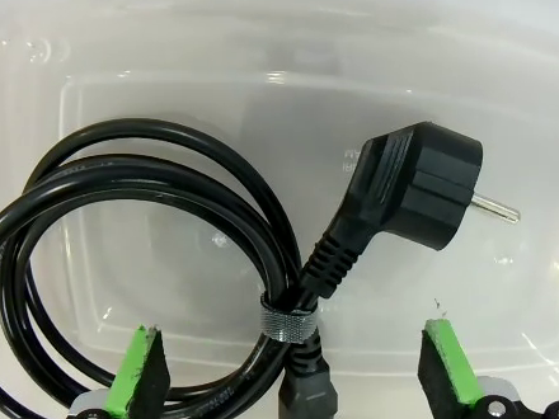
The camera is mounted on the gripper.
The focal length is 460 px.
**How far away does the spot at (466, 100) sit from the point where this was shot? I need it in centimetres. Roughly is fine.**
15 centimetres.

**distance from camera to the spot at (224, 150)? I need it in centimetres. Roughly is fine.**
15 centimetres.

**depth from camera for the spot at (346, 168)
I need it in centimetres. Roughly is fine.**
16 centimetres.

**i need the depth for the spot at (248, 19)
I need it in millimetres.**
145 millimetres.

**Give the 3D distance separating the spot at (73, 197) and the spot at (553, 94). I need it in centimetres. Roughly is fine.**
17 centimetres.

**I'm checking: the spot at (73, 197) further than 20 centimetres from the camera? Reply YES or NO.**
NO.

